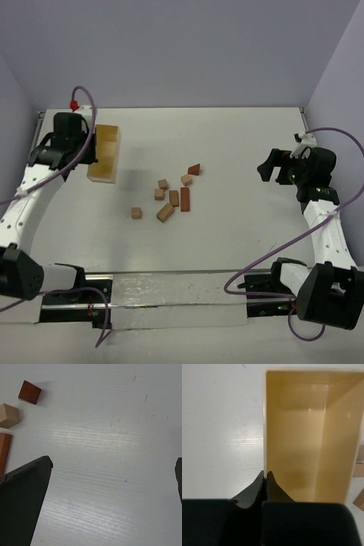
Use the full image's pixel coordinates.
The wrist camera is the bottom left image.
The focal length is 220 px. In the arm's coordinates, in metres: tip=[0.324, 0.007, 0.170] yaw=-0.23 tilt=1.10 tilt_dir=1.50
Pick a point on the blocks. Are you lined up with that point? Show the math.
Blocks: at (5, 416)
Spot straight below the gripper: (153, 470)
Gap right in the image ≈ -0.234 m
Gap up in the image ≈ 0.089 m
Image right, in the arm's axes = (cos(yaw), sin(yaw)) = (cos(-0.23), sin(-0.23)) = (0.974, -0.228)
Image up, in the arm's axes = (-sin(yaw), cos(yaw)) = (0.228, 0.974)
Move = gap right × image right + gap up × image up = -0.234 × (0.974, -0.228) + 0.089 × (0.228, 0.974) = (-0.208, 0.140) m
Goal = tip + move = (0.324, 0.007) + (-0.208, 0.140) = (0.116, 0.147) m
Length of the move = √((-0.208)² + 0.140²) = 0.251 m
Lined up (within 0.02 m)? 0.251 ≥ 0.02, so no
